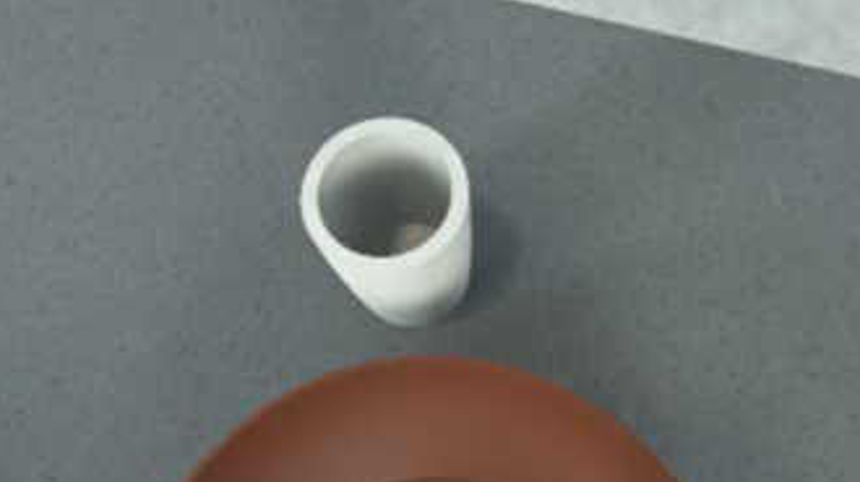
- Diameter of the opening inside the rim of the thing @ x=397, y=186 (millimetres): 42 mm
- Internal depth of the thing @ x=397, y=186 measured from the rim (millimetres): 77 mm
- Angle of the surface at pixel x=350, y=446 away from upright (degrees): 46 deg
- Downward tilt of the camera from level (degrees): 70 deg
